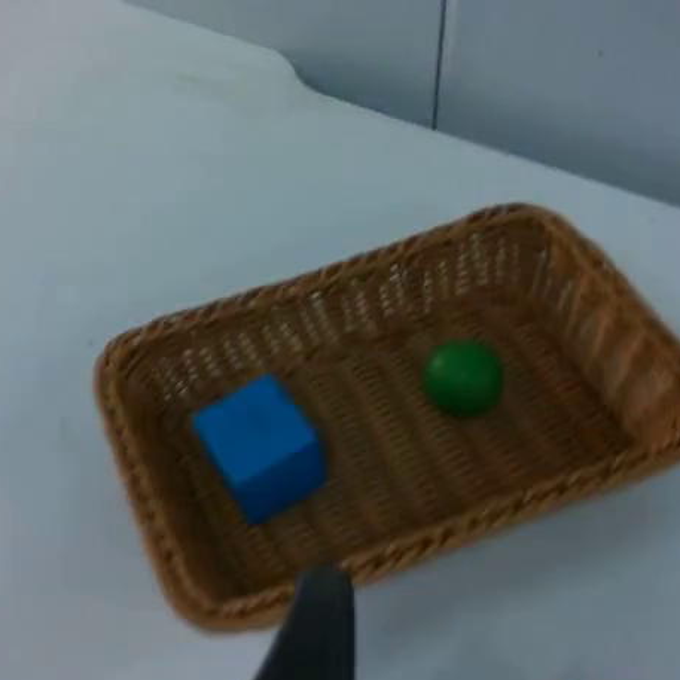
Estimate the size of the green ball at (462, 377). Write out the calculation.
Physical size ≈ 4.3 cm
Edge pixels: (423, 377), (502, 377)
Apparent size = 502 − 423 = 79 px
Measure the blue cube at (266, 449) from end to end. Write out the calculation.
Physical size ≈ 6.9 cm
Edge pixels: (233, 392), (296, 500)
Apparent size = √((296 − 233)² + (500 − 392)²) = 125 px
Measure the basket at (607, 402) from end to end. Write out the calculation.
Physical size ≈ 29.4 cm
Edge pixels: (132, 504), (642, 302)
Apparent size = √((642 − 132)² + (504 − 302)²) = 549 px
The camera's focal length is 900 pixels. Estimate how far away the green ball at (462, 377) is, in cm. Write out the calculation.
Distance from the camera = focal length × physical size ÷ apparent size = 900 × 4.3 ÷ 79 = 49.0 cm
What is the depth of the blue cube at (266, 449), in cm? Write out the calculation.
Distance from the camera = focal length × physical size ÷ apparent size = 900 × 6.9 ÷ 125 = 49.7 cm
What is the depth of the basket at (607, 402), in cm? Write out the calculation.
Distance from the camera = focal length × physical size ÷ apparent size = 900 × 29.4 ÷ 549 = 48.2 cm
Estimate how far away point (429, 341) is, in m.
0.55
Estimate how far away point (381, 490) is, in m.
0.50
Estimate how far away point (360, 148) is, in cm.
67.7
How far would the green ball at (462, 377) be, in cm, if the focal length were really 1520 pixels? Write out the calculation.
Distance from the camera = focal length × physical size ÷ apparent size = 1520 × 4.3 ÷ 79 = 82.7 cm
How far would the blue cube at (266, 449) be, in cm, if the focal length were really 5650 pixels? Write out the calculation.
Distance from the camera = focal length × physical size ÷ apparent size = 5650 × 6.9 ÷ 125 = 311.9 cm
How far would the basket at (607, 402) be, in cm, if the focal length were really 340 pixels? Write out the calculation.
Distance from the camera = focal length × physical size ÷ apparent size = 340 × 29.4 ÷ 549 = 18.2 cm
